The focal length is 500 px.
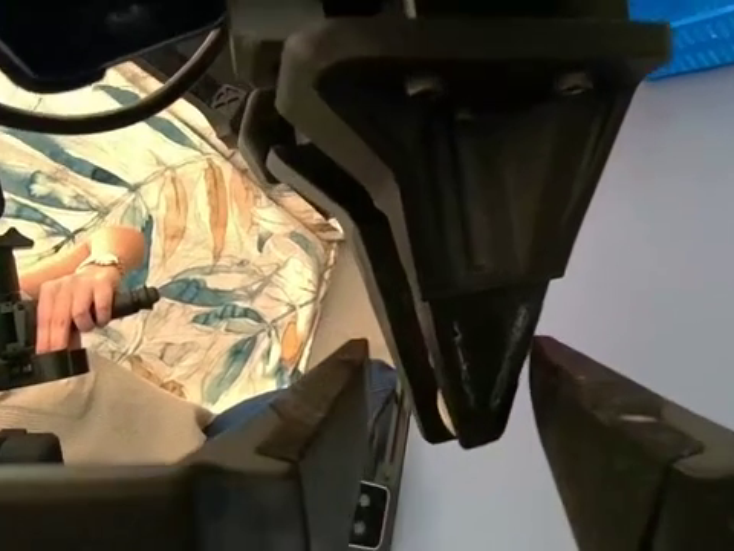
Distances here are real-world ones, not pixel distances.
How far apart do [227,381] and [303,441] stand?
1931mm

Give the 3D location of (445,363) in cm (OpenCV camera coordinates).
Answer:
(1.4, 1.6, 9.0)

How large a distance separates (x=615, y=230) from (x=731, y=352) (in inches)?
4.41

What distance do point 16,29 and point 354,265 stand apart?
6.383 feet

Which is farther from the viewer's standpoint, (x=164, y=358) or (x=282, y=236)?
(x=282, y=236)

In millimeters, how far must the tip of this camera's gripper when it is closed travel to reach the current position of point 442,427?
16

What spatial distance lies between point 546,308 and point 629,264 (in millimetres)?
63

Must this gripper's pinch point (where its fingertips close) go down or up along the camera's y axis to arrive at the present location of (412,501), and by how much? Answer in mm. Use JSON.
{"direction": "down", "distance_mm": 149}

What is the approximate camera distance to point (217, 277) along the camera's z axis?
186.9 centimetres

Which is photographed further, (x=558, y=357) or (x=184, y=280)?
(x=184, y=280)

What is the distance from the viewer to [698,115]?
1.027 ft

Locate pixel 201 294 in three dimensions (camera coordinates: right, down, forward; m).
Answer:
(-0.592, 0.068, 1.845)

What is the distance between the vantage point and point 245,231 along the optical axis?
191.5cm

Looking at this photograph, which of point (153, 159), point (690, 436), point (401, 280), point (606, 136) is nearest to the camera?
point (690, 436)

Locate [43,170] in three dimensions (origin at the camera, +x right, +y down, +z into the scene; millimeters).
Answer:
(-980, -319, 1588)

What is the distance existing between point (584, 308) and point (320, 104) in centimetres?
29.4

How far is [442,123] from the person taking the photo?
0.078 metres

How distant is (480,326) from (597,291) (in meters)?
0.264

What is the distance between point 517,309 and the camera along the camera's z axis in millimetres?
89

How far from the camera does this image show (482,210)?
84 mm

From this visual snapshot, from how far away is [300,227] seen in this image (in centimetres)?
205.5

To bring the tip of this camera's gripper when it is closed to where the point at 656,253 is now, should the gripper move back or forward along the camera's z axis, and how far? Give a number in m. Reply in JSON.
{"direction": "forward", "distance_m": 0.188}

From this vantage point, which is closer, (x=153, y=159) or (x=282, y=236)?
(x=153, y=159)

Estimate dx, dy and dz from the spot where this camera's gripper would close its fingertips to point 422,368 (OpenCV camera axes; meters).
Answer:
(-0.007, 0.002, 0.000)

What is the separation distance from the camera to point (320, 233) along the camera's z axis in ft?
6.909

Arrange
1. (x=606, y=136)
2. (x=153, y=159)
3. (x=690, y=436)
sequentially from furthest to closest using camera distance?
1. (x=153, y=159)
2. (x=606, y=136)
3. (x=690, y=436)

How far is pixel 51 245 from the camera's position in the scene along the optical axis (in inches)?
63.14
